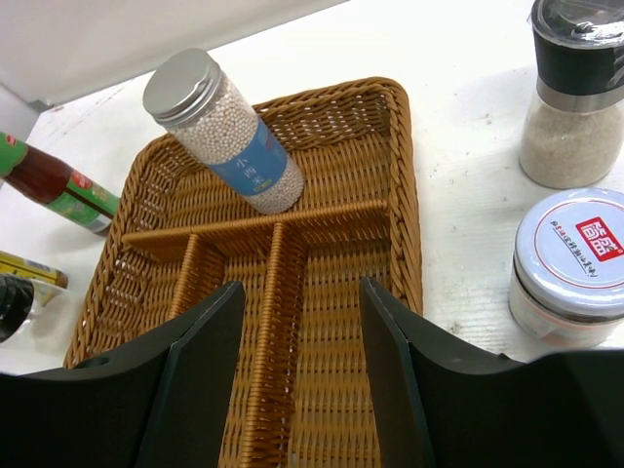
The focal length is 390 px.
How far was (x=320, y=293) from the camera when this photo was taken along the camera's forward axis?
313mm

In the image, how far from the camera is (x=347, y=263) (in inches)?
12.45

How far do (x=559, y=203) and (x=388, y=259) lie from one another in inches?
5.41

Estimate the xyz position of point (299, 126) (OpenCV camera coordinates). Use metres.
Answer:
(-0.013, -0.106, 0.365)

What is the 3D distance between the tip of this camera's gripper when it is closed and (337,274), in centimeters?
16.8

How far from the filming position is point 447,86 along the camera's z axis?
0.367 metres

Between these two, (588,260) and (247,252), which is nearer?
(588,260)

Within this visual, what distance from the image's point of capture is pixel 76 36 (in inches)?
24.21

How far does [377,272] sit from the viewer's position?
0.989 feet

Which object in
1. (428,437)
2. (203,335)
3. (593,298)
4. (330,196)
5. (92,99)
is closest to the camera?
(428,437)

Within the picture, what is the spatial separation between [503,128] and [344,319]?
21.0cm

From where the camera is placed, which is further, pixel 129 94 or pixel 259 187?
pixel 129 94

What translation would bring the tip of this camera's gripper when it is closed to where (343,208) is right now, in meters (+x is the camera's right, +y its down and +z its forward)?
(0.026, -0.040, 0.125)

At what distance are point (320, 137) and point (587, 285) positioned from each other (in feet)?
0.861

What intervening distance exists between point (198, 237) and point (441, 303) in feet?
0.670

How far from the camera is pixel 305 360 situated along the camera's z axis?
29.3cm

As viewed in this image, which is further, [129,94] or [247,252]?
[129,94]

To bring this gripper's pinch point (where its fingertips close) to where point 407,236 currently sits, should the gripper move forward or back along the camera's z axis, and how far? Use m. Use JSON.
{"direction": "forward", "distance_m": 0.095}

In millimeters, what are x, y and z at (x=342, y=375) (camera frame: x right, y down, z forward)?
(21, 100, 278)

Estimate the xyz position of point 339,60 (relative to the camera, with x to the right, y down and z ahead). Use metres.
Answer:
(0.030, -0.206, 0.445)

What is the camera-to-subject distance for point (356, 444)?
0.836ft

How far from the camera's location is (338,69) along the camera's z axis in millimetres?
439

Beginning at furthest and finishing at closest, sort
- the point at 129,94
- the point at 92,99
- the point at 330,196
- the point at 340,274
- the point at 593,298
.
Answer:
the point at 92,99
the point at 129,94
the point at 330,196
the point at 340,274
the point at 593,298

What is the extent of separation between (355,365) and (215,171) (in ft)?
0.602

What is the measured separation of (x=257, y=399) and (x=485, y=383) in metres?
0.222

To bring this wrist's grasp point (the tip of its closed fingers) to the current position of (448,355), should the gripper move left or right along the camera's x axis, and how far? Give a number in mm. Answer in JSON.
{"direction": "right", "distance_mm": 31}

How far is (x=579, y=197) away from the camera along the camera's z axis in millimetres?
184
